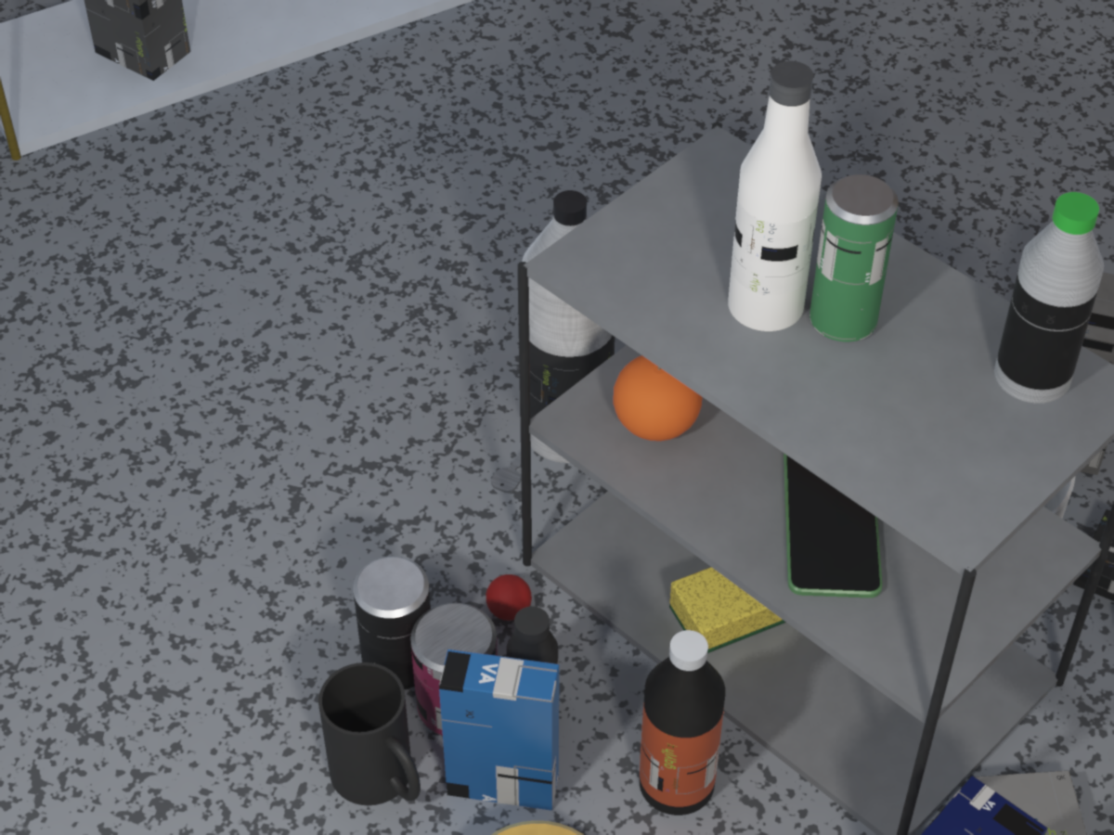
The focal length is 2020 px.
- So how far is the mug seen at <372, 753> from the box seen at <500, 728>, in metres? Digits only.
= 0.11
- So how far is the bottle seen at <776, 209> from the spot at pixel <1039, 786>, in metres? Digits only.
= 0.59
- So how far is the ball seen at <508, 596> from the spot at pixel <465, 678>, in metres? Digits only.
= 0.23
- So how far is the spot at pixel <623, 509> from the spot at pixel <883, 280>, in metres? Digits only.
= 0.50
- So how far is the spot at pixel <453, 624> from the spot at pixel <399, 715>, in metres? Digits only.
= 0.10
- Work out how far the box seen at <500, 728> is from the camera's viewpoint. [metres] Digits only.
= 1.66
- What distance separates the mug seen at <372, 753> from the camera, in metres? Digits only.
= 1.69
